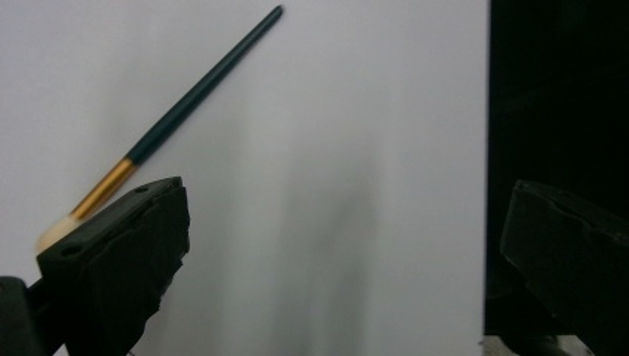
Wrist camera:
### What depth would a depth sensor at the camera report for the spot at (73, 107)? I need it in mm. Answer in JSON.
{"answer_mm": 161}

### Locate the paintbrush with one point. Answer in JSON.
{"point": [178, 111]}

